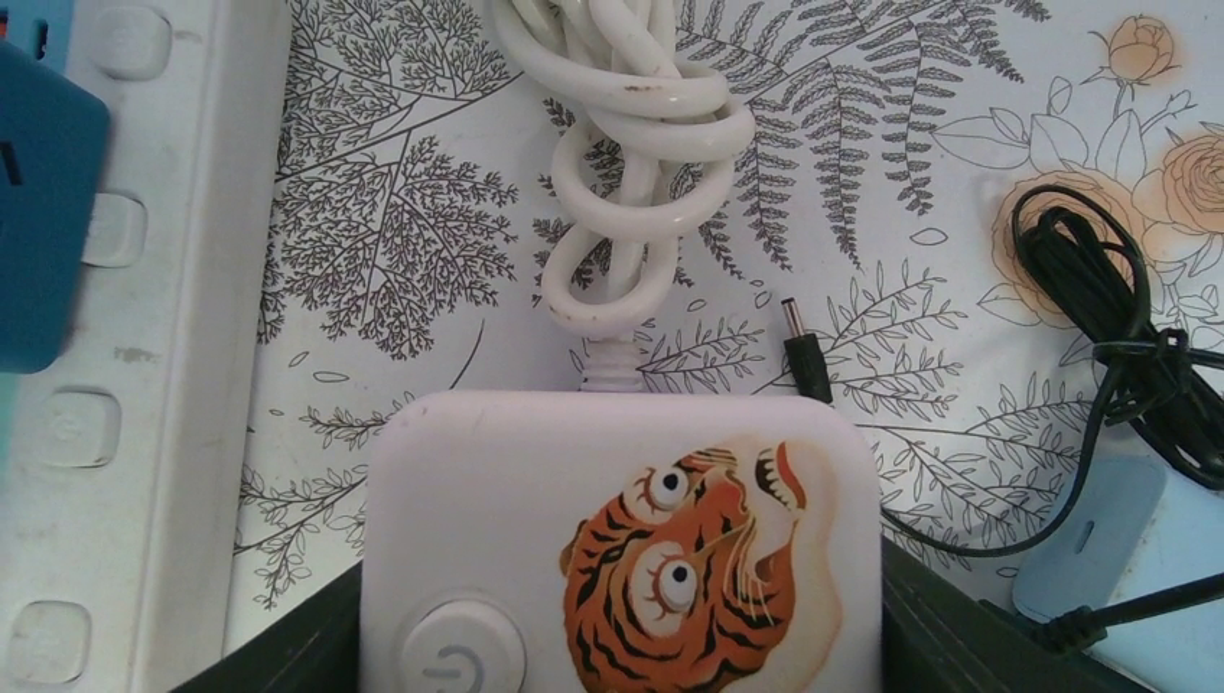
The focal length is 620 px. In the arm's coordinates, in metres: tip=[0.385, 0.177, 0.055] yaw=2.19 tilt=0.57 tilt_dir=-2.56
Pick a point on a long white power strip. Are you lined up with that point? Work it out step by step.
Long white power strip: pixel (120, 469)
Going straight down, the gripper lands at: (627, 572)
Error right in the image ~ -0.103 m
Error up in the image ~ 0.014 m
Image right, in the arm's axes = (cos(yaw), sin(yaw)) = (cos(2.19), sin(2.19)) = (-0.580, 0.814)
Image up, in the arm's axes = (-sin(yaw), cos(yaw)) = (-0.814, -0.580)
Move = error right * image right + error up * image up = -0.103 * (-0.580, 0.814) + 0.014 * (-0.814, -0.580) = (0.048, -0.092) m
New position = tip + move = (0.385, 0.177) + (0.048, -0.092) = (0.433, 0.085) m
Distance to move = sqrt(0.048**2 + (-0.092)**2) = 0.104 m
Lined up (within 0.02 m)? 0.104 >= 0.02, so no
